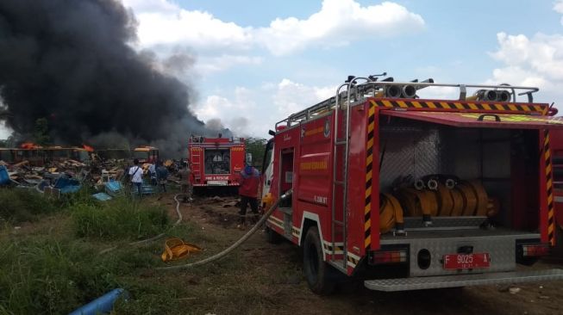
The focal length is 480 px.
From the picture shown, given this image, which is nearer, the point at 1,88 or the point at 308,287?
the point at 308,287

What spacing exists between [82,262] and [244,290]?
1.95 m

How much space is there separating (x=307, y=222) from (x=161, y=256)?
2640 mm

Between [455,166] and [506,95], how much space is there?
110 centimetres

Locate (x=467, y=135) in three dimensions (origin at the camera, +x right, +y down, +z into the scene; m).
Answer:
(2.32, -0.27, 5.93)

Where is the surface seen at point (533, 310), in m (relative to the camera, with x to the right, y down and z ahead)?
(2.75, 1.67, 5.20)

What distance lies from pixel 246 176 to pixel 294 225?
4605 millimetres

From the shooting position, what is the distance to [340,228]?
17.1ft

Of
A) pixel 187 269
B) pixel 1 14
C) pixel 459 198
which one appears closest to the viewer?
pixel 459 198

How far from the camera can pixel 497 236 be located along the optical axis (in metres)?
4.93

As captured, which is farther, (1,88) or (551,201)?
(1,88)

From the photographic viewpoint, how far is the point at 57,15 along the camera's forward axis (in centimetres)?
3900

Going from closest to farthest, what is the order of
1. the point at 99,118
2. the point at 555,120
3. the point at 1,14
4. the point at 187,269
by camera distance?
the point at 555,120, the point at 187,269, the point at 1,14, the point at 99,118

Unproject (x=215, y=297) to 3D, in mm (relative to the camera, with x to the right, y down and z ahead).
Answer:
(-771, 1648, 5590)

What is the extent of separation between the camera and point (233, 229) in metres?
11.5

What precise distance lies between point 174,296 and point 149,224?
161 inches

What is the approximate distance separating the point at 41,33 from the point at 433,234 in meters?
42.0

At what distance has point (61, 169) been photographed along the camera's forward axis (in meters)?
24.6

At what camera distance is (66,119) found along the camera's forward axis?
138 feet

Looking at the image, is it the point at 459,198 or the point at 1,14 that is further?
the point at 1,14

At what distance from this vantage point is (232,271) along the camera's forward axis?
6922 mm

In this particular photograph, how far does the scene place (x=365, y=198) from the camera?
4.57m

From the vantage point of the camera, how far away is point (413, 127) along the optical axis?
19.0 ft
